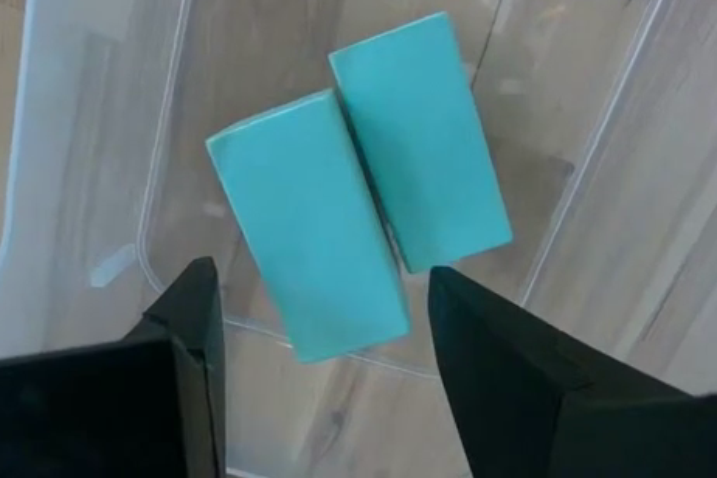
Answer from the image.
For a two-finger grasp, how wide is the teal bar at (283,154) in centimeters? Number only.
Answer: 2.9
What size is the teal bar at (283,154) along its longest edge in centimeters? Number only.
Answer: 5.8
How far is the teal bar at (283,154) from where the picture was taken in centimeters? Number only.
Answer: 10.6
